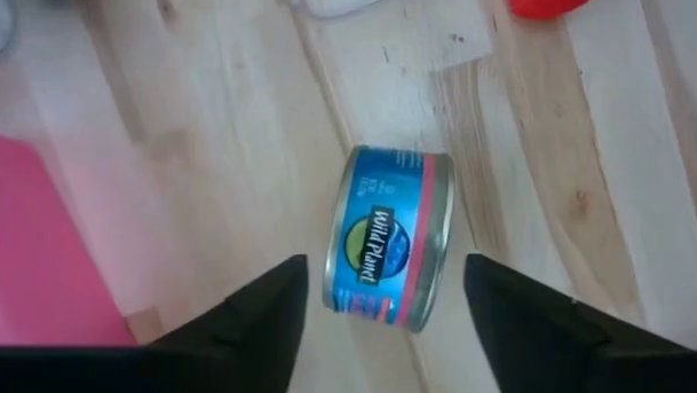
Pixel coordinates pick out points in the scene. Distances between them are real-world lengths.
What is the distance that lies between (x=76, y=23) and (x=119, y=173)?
3.54 inches

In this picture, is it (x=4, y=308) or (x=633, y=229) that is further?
(x=633, y=229)

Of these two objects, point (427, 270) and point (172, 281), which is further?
point (172, 281)

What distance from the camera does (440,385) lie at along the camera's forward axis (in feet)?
0.74

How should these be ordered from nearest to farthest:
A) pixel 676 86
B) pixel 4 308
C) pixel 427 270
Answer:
pixel 427 270
pixel 4 308
pixel 676 86

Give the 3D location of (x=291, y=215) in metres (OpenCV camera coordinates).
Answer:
(-0.034, 0.012, 0.222)

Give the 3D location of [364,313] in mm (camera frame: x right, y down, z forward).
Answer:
(7, 48, 153)

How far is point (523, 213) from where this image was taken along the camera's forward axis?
217mm

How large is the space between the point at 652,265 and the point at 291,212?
219 mm

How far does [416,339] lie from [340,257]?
0.11 metres

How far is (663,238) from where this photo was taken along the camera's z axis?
215 mm

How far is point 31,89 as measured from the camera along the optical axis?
0.729 feet

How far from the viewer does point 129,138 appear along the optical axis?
222 mm

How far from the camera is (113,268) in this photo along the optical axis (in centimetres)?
22.8

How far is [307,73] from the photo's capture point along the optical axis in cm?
21.6

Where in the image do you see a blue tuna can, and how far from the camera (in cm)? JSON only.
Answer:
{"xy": [386, 256], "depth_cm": 13.9}

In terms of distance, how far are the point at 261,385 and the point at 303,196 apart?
0.519ft

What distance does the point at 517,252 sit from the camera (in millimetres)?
219
